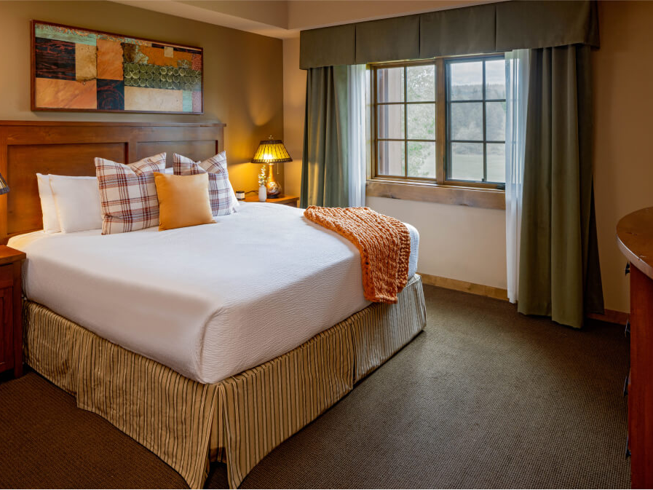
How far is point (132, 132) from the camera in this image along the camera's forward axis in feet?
12.1

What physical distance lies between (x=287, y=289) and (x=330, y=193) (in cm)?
273

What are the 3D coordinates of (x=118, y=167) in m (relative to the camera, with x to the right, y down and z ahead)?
(-1.27, -0.48, 3.12)

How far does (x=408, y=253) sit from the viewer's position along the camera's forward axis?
10.2 ft

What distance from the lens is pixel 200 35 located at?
4227 mm

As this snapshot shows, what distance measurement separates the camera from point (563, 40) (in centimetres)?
332

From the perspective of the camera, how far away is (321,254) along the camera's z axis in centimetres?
258

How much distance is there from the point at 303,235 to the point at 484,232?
71.4 inches

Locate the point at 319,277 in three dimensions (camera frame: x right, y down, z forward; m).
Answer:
(-0.03, 0.15, 2.37)

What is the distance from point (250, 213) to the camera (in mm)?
3707

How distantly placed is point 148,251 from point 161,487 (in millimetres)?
1129

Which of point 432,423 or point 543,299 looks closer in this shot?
point 432,423

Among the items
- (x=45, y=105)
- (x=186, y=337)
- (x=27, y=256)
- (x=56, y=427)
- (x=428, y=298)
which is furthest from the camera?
(x=428, y=298)

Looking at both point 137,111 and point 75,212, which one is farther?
point 137,111

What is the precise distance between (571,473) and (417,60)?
3392 mm

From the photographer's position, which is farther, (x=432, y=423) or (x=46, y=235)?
(x=46, y=235)

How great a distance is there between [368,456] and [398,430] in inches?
9.7

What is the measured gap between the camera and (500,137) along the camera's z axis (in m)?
4.03

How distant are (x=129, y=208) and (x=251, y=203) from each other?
3.96 ft

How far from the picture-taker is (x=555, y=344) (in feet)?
10.7

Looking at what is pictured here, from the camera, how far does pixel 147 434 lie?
2.17 meters

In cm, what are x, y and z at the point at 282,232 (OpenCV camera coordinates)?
(-26, -7, 303)

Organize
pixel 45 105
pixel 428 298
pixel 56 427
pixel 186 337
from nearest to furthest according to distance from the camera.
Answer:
1. pixel 186 337
2. pixel 56 427
3. pixel 45 105
4. pixel 428 298
